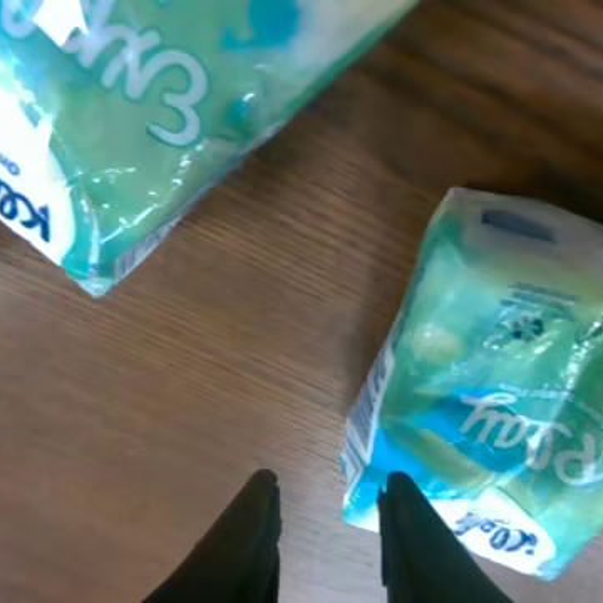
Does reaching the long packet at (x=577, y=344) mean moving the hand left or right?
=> Right.
